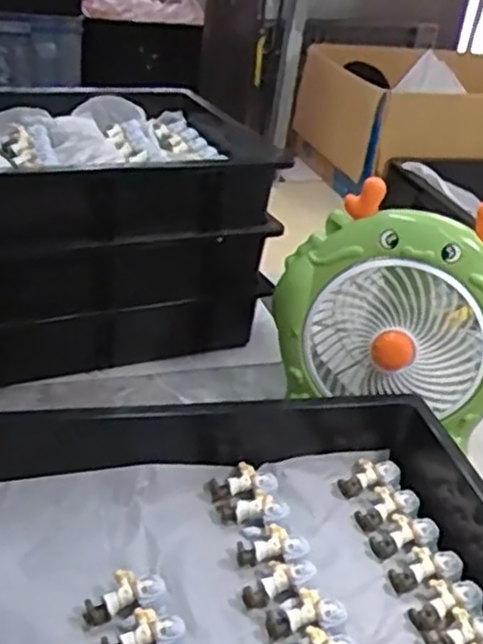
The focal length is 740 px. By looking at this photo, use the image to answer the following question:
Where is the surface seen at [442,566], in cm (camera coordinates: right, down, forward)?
(17.5, 21.3, 63.4)

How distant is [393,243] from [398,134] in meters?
0.963

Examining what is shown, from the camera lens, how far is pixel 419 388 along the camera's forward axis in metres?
0.769

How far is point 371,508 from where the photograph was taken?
0.705 metres

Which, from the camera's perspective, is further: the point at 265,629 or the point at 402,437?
the point at 402,437

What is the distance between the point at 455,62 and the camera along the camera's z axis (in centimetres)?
235.7

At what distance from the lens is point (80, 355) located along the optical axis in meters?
0.925

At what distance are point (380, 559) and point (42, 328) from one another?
47.0cm

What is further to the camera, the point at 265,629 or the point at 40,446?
the point at 40,446

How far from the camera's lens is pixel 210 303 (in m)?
0.952

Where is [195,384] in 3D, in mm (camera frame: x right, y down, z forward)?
(-59, 80, 943)

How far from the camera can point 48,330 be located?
882mm

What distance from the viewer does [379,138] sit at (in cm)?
160.8

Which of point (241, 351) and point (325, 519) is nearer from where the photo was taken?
point (325, 519)

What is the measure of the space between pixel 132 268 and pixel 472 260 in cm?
38.9

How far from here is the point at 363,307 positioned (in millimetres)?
802

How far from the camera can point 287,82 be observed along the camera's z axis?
2.200 metres

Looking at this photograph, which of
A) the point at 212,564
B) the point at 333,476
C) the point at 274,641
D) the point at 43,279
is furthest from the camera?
the point at 43,279

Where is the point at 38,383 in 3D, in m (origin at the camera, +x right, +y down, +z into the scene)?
(-0.255, 0.077, 0.926)

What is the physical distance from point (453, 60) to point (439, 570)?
207.7 centimetres

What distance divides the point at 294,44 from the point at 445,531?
5.671ft

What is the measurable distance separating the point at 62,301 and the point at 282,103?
5.148 ft

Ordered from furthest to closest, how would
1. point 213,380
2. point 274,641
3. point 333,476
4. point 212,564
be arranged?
point 213,380 > point 333,476 > point 212,564 > point 274,641
